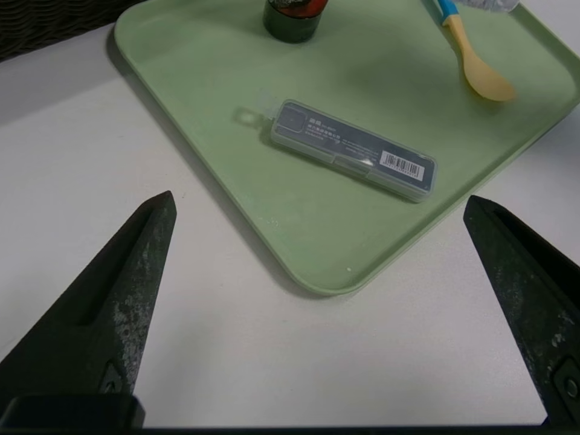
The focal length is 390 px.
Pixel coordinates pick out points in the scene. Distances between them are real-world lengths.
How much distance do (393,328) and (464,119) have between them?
0.20 meters

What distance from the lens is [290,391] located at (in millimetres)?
226

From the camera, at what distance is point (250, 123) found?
11.48 inches

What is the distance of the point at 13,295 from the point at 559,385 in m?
0.25

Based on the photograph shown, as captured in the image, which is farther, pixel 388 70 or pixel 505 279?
pixel 388 70

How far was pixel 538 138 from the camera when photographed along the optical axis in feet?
1.11

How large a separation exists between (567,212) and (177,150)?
0.32m

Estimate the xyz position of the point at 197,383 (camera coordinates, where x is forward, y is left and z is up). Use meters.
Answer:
(0.218, 0.052, -0.094)

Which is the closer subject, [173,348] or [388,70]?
[173,348]

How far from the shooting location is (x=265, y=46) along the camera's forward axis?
1.066 feet

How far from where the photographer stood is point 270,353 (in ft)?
0.76

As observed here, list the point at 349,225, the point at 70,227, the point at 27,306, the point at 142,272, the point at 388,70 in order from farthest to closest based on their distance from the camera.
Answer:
the point at 388,70 → the point at 349,225 → the point at 70,227 → the point at 27,306 → the point at 142,272

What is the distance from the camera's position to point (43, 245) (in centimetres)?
23.1

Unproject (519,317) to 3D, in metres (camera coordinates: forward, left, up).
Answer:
(0.094, -0.056, -0.024)

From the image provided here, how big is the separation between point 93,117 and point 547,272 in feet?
0.92

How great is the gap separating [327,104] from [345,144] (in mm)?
49

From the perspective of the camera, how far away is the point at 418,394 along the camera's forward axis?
23.9cm

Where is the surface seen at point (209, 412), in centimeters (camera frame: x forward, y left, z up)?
(21.3, 4.4, -10.8)

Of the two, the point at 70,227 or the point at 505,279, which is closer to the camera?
the point at 505,279

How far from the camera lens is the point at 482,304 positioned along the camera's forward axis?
0.892ft

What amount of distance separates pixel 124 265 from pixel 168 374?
0.15 meters

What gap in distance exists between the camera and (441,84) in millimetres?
348

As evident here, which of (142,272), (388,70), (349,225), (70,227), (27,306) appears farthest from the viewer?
(388,70)
